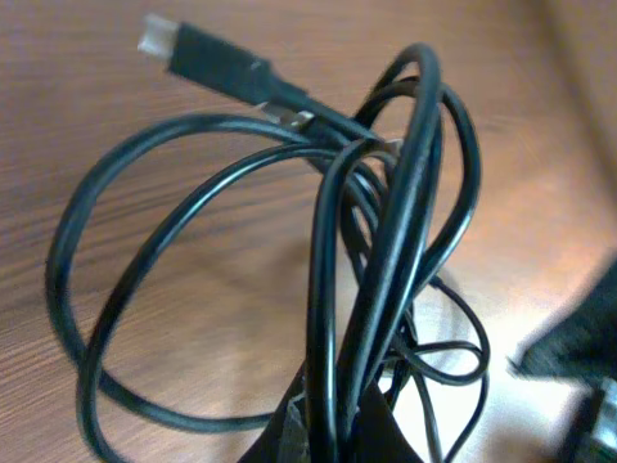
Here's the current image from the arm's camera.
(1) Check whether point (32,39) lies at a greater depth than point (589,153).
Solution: nope
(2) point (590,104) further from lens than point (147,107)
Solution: yep
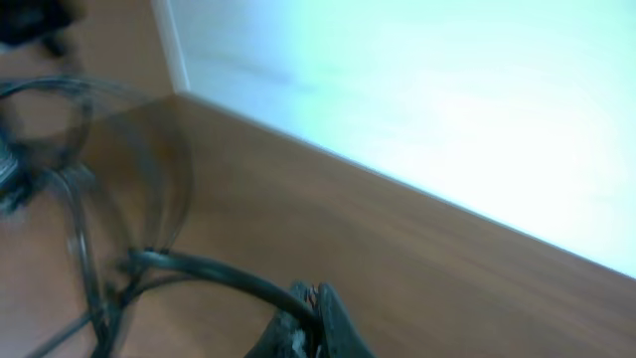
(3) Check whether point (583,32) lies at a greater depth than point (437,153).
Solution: nope
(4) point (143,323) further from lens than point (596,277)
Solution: nope
